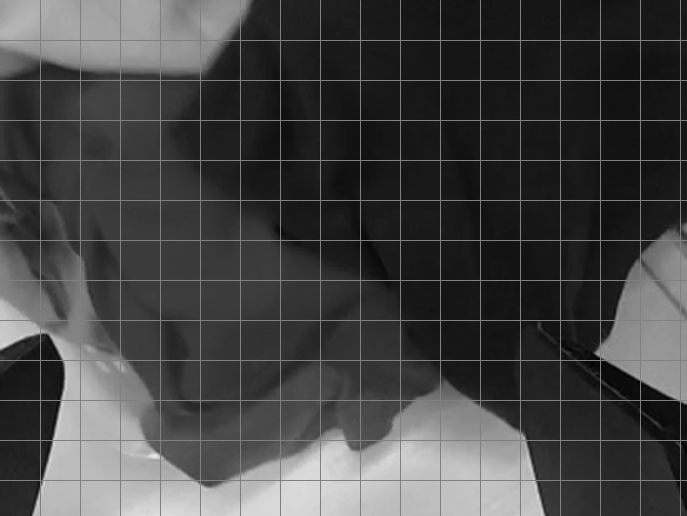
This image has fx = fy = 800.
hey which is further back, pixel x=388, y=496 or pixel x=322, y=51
pixel x=388, y=496

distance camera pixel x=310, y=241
~9.3 inches

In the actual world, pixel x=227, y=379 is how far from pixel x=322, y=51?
~4.1 inches

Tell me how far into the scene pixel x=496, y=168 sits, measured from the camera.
~9.6 inches

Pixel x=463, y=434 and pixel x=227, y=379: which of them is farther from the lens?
pixel x=463, y=434

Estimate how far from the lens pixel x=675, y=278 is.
~16.6 inches

